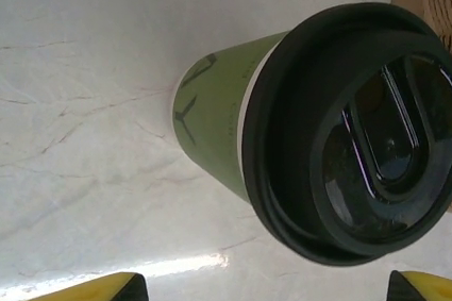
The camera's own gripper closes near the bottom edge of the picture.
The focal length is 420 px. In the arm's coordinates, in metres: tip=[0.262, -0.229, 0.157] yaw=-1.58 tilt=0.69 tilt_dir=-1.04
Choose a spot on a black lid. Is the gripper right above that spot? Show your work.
Black lid: pixel (357, 130)
Going straight down, the gripper lands at: (103, 180)
Offset right in the image ≈ 0.039 m
Offset up in the image ≈ 0.033 m
Image right, in the arm's axes = (cos(yaw), sin(yaw)) = (cos(-1.58), sin(-1.58)) = (-0.009, -1.000)
Image up, in the arm's axes = (-sin(yaw), cos(yaw)) = (1.000, -0.009)
Move = offset right × image right + offset up × image up = 0.039 × (-0.009, -1.000) + 0.033 × (1.000, -0.009) = (0.033, -0.039) m
New position = tip + move = (0.262, -0.229) + (0.033, -0.039) = (0.295, -0.268) m
Distance to move = √(0.033² + (-0.039)²) = 0.051 m
Lined up (within 0.02 m)? 0.051 ≥ 0.02, so no
